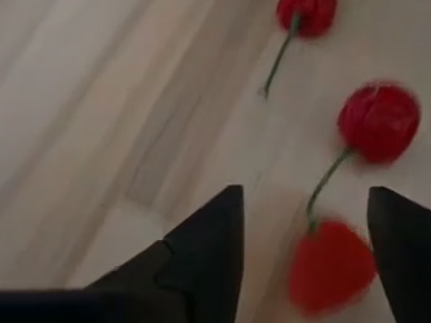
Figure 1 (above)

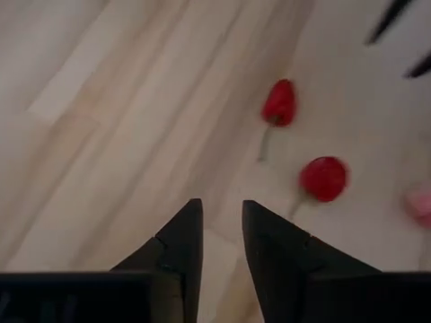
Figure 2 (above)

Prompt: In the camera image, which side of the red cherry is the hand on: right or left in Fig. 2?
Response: left

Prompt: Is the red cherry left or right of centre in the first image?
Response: right

